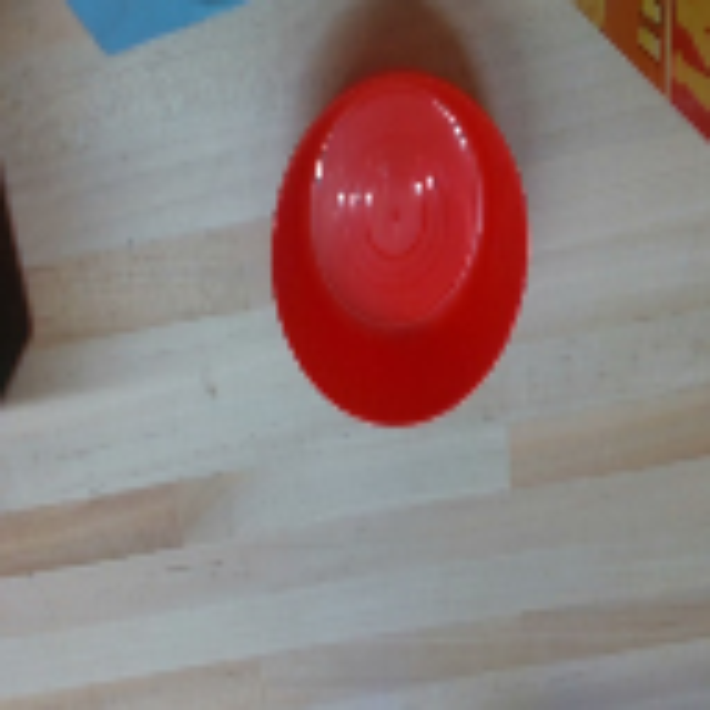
<question>need distance the point at 518,668 to the point at 446,296
I need it in millimetres. A rough figure will do. Spell it out.</question>
<answer>two hundred fifteen millimetres</answer>
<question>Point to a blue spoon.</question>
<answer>not in the image</answer>
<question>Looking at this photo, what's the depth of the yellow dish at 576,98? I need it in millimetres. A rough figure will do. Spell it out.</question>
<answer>yellow dish not found</answer>
<question>farther from camera: the point at 174,629 than the small red bowl at 402,246? Write 1 for yes and 0 for no.</question>
<answer>1</answer>
